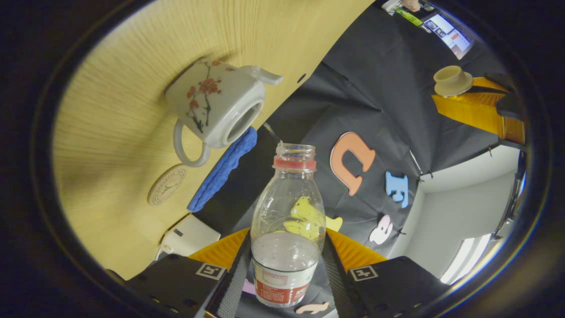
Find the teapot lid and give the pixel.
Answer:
[452,79]

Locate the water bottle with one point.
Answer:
[288, 225]

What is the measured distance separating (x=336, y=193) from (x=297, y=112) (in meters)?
0.512

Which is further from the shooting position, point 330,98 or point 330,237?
point 330,98

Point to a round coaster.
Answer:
(167, 185)

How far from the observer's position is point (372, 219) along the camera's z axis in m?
0.859

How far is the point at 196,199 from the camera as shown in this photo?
1.653 ft

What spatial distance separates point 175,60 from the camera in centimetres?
9.0

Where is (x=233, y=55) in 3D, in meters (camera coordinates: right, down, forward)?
(-0.064, -0.147, 0.157)

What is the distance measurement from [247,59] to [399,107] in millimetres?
1019

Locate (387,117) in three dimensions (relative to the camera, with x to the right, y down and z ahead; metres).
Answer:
(0.783, -0.353, 0.988)

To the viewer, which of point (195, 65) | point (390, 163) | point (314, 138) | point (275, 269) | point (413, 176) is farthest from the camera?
point (413, 176)

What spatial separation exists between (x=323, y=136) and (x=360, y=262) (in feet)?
2.565

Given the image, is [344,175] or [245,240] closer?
[245,240]

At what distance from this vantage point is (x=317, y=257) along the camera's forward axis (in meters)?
0.098

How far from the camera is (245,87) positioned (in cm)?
11.4

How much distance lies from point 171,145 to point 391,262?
0.973 feet

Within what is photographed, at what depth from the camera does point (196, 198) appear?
0.503m

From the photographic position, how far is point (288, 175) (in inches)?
4.37

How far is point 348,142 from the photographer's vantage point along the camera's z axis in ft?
2.827
